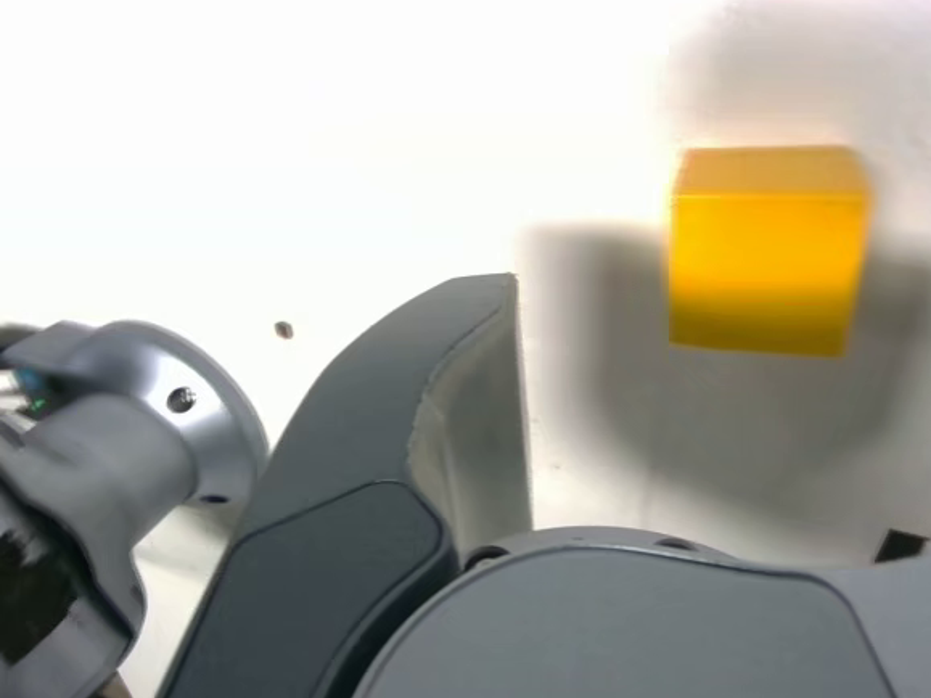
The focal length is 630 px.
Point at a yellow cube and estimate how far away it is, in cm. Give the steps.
Position in the image: (769, 221)
Opposite edges: (671, 240), (864, 253)
Size in the image = √((864 − 671)² + (253 − 240)²) = 193 px
Actual size ≈ 3.9 cm
Distance = focal length × actual size ÷ size in the image = 630 × 3.9 ÷ 193 = 12.7 cm
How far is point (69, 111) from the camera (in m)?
0.23
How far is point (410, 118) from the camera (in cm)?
19.2
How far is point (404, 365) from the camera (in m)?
0.09
